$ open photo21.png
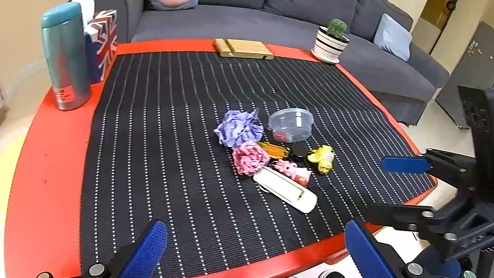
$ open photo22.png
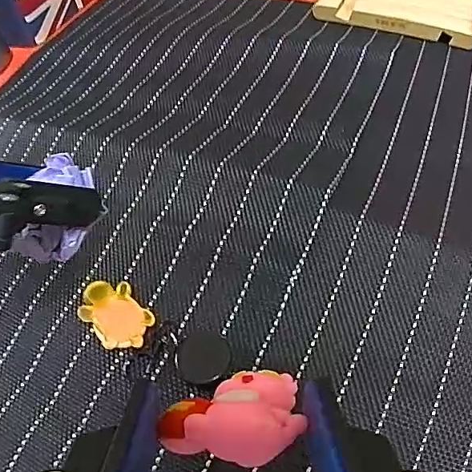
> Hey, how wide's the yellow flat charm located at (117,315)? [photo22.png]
To grasp the yellow flat charm located at (117,315), the gripper must open about 1.0 inches.
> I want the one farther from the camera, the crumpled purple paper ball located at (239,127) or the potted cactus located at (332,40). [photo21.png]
Out of the crumpled purple paper ball located at (239,127) and the potted cactus located at (332,40), the one further from the camera is the potted cactus.
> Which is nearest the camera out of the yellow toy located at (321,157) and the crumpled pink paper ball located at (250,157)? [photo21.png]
Checking the yellow toy located at (321,157) against the crumpled pink paper ball located at (250,157), the one with less depth is the crumpled pink paper ball.
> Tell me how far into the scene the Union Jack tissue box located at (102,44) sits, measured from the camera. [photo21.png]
The Union Jack tissue box located at (102,44) is at a depth of 10.9 inches.
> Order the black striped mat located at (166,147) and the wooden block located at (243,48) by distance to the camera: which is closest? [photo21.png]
Between the black striped mat located at (166,147) and the wooden block located at (243,48), the one closer to the camera is the black striped mat.
